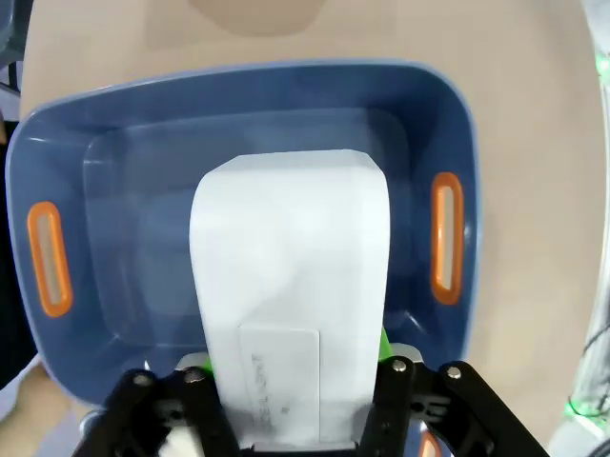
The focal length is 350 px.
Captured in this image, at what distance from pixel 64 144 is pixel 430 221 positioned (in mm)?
269

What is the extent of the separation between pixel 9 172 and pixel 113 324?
166 millimetres

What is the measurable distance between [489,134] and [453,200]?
0.369 ft

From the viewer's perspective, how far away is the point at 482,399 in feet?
0.279

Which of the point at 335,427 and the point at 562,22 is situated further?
the point at 562,22

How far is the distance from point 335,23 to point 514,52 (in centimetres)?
16.9

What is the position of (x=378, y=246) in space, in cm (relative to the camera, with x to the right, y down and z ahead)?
(1.8, 0.3, 8.2)

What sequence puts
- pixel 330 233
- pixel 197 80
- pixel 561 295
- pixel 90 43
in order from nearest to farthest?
1. pixel 330 233
2. pixel 197 80
3. pixel 90 43
4. pixel 561 295

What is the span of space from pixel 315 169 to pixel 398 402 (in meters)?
0.068

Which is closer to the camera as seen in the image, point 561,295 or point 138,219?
point 138,219

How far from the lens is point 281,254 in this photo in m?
0.082

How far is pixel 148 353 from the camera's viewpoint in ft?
0.887

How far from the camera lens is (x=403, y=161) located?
0.835 feet

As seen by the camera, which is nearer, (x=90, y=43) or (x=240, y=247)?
(x=240, y=247)

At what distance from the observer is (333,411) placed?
9.7 centimetres

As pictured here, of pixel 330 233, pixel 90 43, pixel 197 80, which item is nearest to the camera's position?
pixel 330 233

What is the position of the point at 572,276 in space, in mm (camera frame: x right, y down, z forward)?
(281, 45, 284)

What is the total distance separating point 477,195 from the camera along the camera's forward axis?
0.169 meters

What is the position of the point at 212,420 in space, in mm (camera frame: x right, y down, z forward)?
(-25, 51, 82)

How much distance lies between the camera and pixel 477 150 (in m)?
0.165

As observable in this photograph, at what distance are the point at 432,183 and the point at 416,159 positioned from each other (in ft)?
0.098

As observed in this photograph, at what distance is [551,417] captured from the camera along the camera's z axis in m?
0.317

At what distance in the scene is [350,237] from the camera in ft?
0.264
